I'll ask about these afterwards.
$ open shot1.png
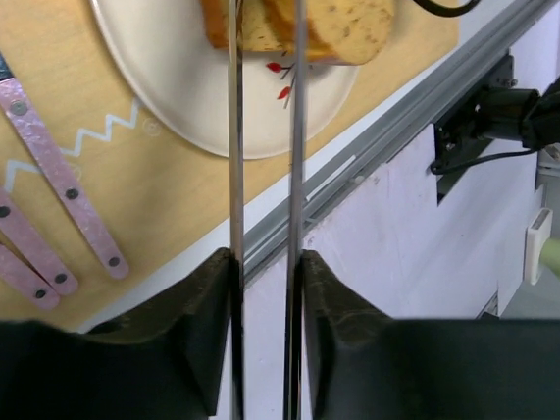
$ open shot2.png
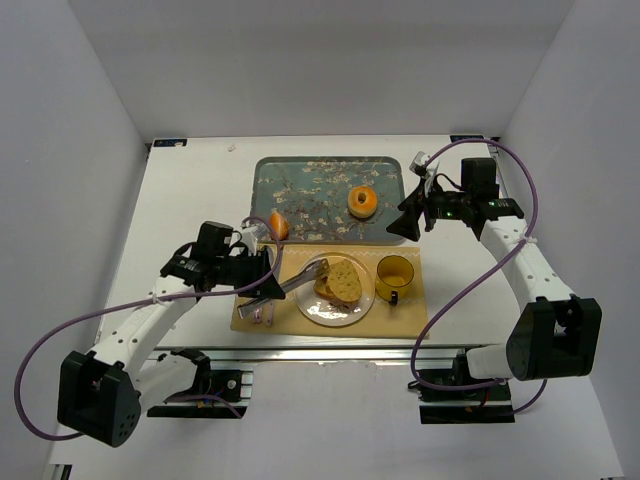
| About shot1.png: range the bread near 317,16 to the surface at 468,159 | 37.8 cm |
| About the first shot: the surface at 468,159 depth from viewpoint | 50.9 cm |
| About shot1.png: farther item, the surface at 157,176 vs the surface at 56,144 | the surface at 157,176 |
